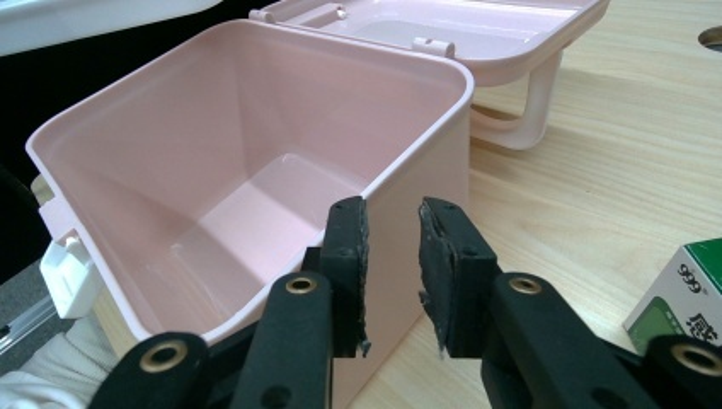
**Question:** Distance of the spot at x=533, y=302 from camera < 10 cm?
**Answer:** yep

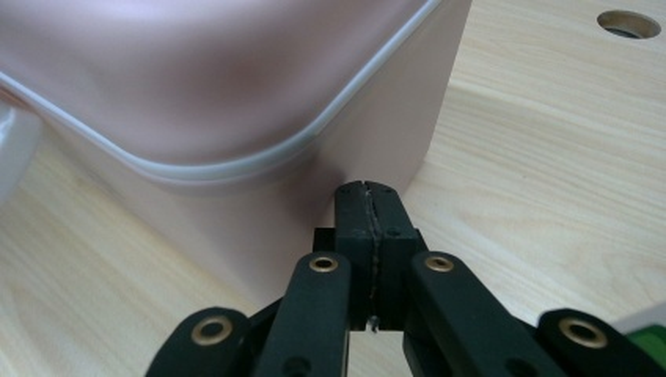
**Question:** Distance of the spot at x=296, y=176 from camera < 13 cm?
**Answer:** yep

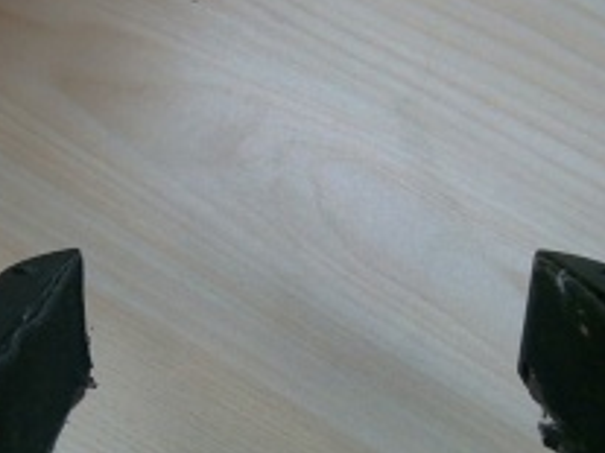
**Question:** Distance of the spot at x=565, y=141 from camera < 10 cm?
**Answer:** nope

